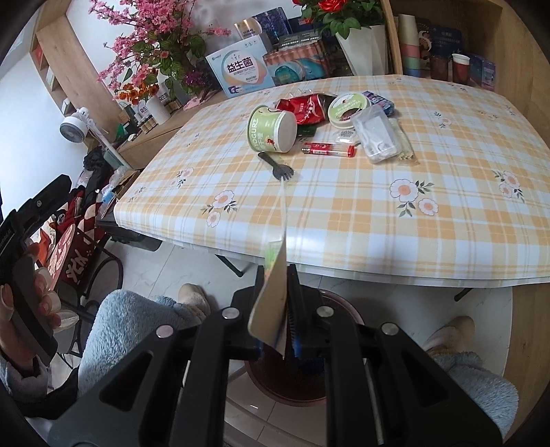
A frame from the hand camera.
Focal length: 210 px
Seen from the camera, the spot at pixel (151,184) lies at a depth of 50 centimeters.
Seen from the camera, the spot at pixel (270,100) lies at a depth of 55 centimeters.
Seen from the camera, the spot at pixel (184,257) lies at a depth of 99 centimeters.
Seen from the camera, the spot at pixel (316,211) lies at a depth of 26 centimeters.
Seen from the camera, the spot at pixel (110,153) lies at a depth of 134 centimeters.
